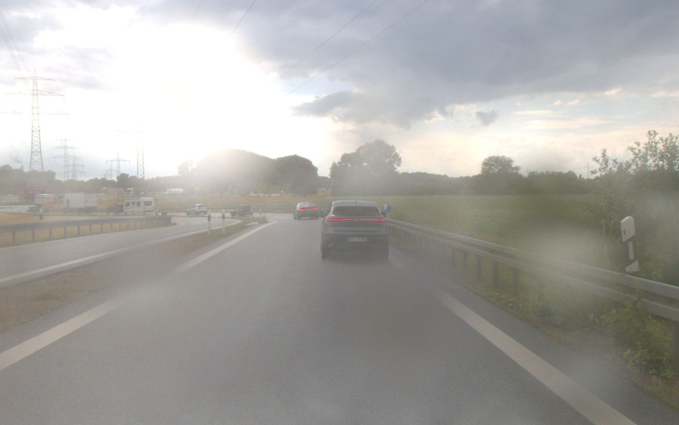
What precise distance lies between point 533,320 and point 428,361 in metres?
3.08

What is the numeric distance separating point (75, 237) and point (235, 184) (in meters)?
8.75

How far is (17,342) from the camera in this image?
7.40m

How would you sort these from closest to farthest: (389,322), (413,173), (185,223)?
(389,322) < (185,223) < (413,173)

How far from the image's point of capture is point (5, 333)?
8.00 metres

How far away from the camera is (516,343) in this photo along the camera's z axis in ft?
25.2

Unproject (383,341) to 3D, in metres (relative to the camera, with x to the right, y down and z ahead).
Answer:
(0.48, 1.35, 7.73)

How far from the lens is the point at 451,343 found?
7726 mm

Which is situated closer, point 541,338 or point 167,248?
point 541,338

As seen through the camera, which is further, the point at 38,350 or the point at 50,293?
the point at 50,293

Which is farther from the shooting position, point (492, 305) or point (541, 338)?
point (492, 305)

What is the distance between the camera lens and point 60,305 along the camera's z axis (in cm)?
1038

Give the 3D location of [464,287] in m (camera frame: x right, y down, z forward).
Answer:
(2.25, 1.30, 12.75)

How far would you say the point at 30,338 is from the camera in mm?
7514

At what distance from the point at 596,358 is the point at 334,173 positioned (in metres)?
10.9

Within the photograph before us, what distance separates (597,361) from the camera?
7088 millimetres

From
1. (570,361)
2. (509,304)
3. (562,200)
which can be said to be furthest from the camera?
(509,304)

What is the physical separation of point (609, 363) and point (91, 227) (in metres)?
35.4

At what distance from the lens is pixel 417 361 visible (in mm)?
6703

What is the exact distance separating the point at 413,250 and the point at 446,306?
10678 millimetres

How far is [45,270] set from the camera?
15.3 m

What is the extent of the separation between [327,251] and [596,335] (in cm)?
995

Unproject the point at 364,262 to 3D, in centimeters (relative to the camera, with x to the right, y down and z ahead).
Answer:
(62, 116, 1732)
